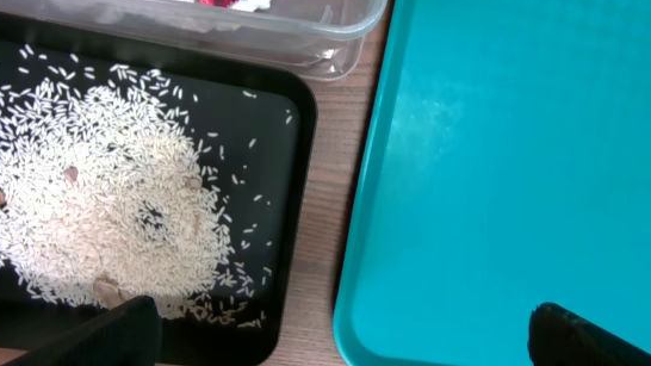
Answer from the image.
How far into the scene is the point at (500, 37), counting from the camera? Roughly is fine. I'd say 11 inches.
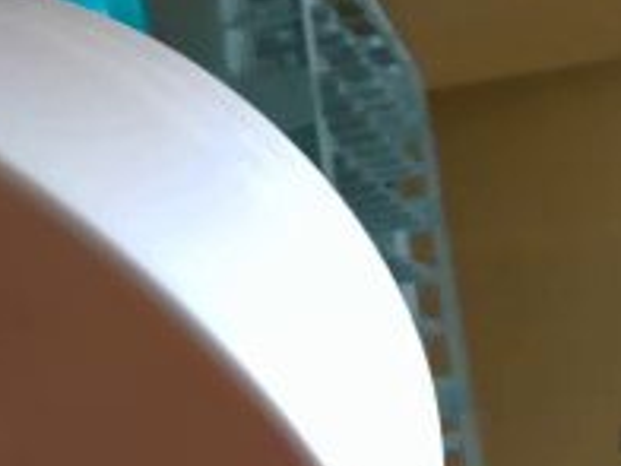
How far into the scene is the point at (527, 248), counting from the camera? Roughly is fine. I'd say 46 inches.
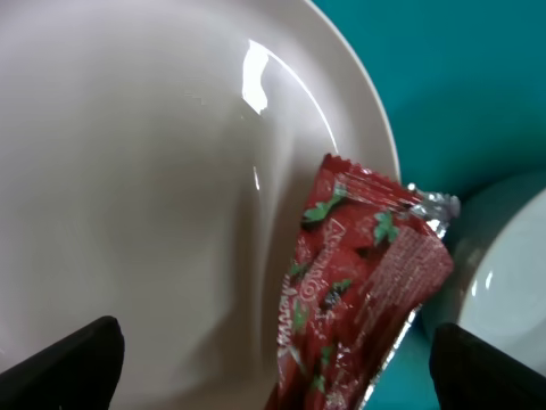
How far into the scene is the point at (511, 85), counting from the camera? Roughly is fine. I'd say 6 inches.
